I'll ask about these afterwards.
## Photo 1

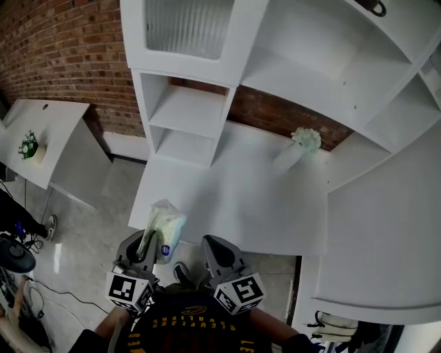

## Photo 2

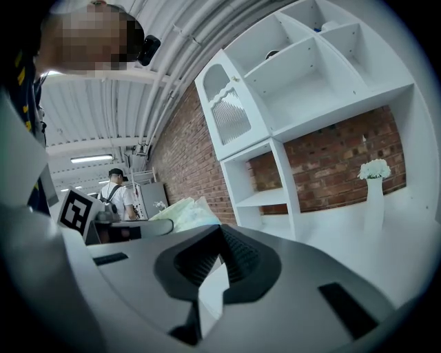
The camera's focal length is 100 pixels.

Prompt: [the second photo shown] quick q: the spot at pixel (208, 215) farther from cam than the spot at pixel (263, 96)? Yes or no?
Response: No

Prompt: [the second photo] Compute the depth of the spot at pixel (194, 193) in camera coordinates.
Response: About 54.9 inches

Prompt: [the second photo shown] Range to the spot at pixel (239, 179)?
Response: About 24.2 inches

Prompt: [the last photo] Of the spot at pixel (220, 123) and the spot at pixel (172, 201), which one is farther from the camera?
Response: The spot at pixel (172, 201)

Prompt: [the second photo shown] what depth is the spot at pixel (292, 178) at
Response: About 19.1 inches

